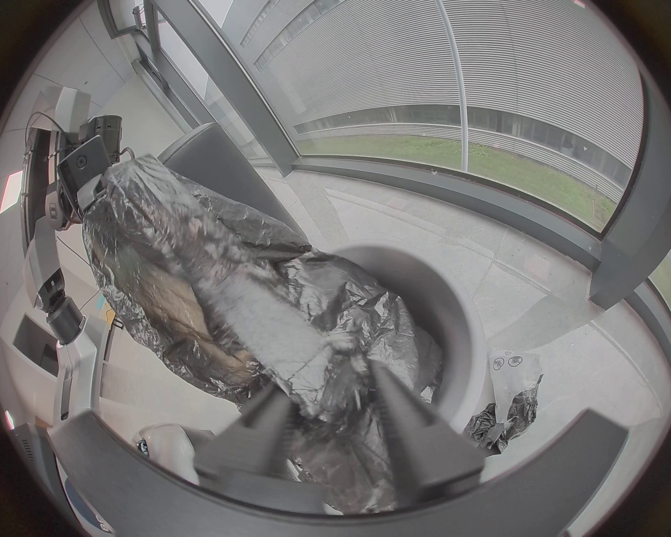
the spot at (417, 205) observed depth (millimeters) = 509
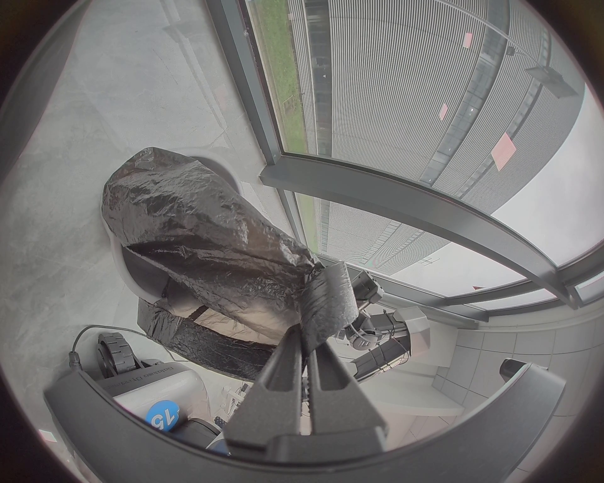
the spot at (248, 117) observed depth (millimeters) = 481
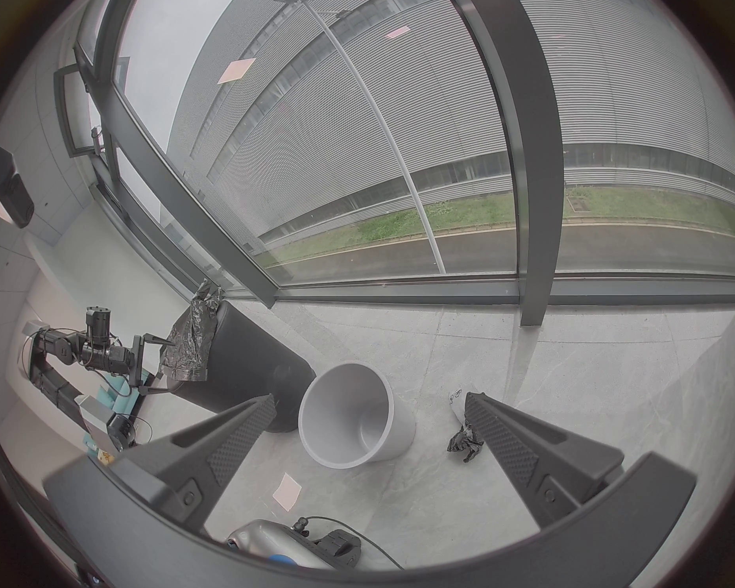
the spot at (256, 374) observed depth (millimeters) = 513
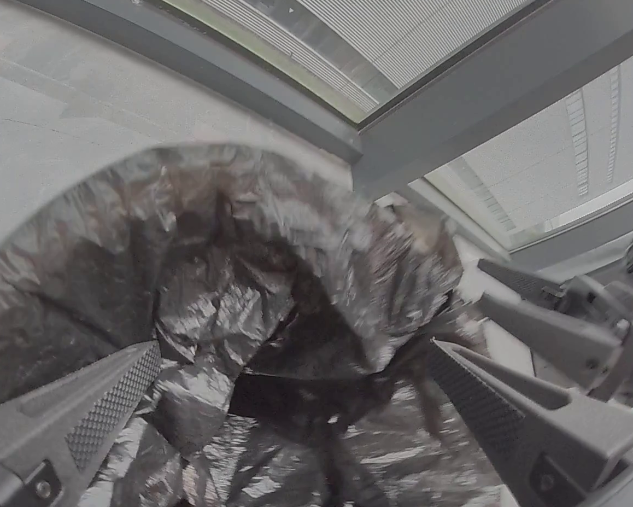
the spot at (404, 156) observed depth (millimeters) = 515
